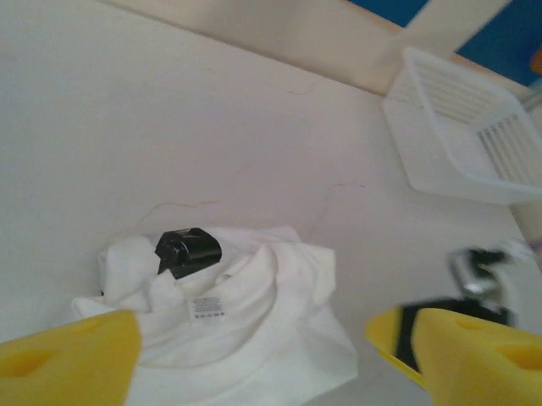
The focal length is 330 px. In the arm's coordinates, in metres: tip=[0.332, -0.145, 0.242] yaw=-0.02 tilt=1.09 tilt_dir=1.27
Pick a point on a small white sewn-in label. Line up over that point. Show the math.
Small white sewn-in label: at (205, 307)
Spot straight below the gripper: (154, 377)
Error right in the picture ≈ 0.029 m
Error up in the picture ≈ 0.051 m
Picture right, in the arm's axes = (cos(yaw), sin(yaw)) = (cos(-0.02), sin(-0.02)) = (1.000, -0.020)
Picture up, in the arm's axes = (-sin(yaw), cos(yaw)) = (0.020, 1.000)
Move = error right · picture right + error up · picture up = 0.029 · (1.000, -0.020) + 0.051 · (0.020, 1.000) = (0.030, 0.050) m
Goal = tip + move = (0.332, -0.145) + (0.030, 0.050) = (0.362, -0.095) m
Distance to move = √(0.030² + 0.050²) = 0.058 m
Lined up before moving (within 0.02 m)? 0.058 ≥ 0.02, so no
